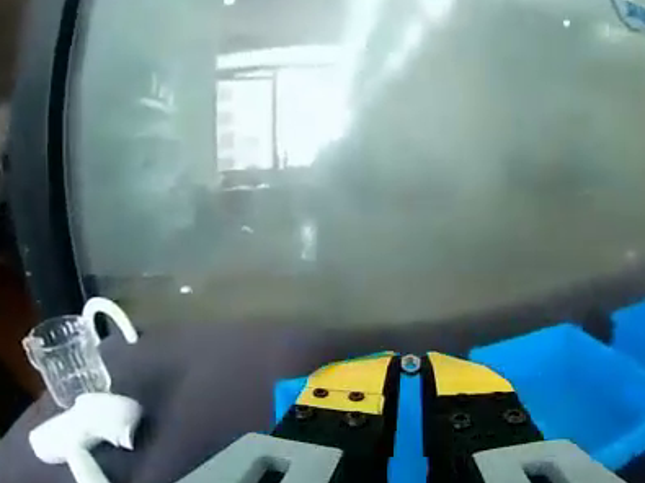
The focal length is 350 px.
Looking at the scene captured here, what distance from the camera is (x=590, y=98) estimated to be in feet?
1.295

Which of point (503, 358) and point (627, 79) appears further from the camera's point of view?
point (627, 79)

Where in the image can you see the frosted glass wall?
(415, 110)

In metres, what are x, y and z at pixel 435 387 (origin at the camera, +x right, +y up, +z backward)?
(0.028, -0.040, -0.084)

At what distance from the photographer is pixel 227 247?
0.458 meters

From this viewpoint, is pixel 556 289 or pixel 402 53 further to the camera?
pixel 556 289

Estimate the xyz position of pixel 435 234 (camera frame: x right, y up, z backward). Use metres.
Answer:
(0.151, 0.009, -0.450)

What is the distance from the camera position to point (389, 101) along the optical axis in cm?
40.8

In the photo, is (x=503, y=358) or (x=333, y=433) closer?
(x=333, y=433)

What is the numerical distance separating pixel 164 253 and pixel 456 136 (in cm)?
43.6

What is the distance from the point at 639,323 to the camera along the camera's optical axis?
10.16 inches

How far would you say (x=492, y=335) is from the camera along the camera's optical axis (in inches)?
15.18

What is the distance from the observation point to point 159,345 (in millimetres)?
431

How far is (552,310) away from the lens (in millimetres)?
410

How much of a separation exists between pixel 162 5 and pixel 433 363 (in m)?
0.535

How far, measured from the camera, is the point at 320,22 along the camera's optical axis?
0.384 m

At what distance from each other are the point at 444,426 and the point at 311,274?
402 mm

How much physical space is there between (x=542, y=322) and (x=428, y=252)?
188mm
